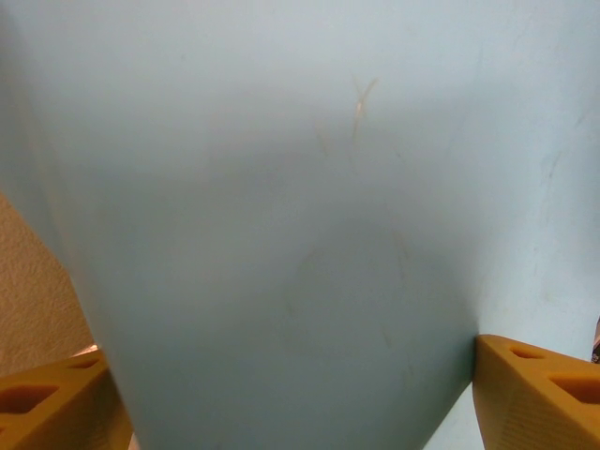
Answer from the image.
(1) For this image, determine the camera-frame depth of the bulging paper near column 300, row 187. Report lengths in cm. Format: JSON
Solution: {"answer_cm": 7.3}
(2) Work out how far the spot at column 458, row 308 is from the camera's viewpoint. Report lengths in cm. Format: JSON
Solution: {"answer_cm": 8.8}
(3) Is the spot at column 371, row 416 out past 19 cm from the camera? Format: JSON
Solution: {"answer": false}
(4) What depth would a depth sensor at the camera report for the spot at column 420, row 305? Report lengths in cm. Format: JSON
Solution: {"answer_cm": 8.3}
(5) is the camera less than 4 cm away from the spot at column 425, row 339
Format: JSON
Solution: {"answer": false}
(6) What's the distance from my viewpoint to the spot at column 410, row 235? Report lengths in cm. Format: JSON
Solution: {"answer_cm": 8.1}
